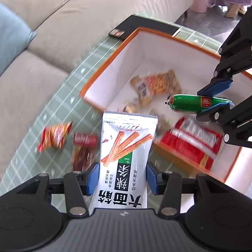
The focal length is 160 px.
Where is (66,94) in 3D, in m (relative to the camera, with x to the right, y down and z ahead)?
(-0.179, -0.095, 0.444)

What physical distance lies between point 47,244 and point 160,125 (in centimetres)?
30.7

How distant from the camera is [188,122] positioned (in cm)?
30.5

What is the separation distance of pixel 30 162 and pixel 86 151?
0.701 feet

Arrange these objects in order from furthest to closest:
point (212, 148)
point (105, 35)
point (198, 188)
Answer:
point (105, 35) → point (212, 148) → point (198, 188)

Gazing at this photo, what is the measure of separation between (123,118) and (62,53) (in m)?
0.539

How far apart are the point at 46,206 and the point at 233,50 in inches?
6.73

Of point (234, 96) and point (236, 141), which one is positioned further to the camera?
point (234, 96)

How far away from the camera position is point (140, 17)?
0.474 metres

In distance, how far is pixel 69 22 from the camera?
0.587 metres

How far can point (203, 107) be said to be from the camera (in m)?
0.148

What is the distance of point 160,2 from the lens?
60.9cm

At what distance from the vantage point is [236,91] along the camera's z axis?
0.269m

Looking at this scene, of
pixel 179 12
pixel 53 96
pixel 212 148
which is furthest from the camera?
pixel 179 12

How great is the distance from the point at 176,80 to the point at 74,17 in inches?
23.77

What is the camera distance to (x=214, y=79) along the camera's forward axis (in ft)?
0.418

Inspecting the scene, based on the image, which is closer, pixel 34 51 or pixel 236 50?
pixel 236 50

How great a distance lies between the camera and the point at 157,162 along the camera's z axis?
0.317m

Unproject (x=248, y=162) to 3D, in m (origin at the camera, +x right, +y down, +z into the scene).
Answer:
(0.276, 0.081, 0.261)

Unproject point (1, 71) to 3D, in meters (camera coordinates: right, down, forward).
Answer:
(-0.678, -0.302, 0.608)

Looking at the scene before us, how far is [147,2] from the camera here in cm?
57.9

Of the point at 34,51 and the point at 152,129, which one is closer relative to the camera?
the point at 152,129

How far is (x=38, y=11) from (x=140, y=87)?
2.778 feet
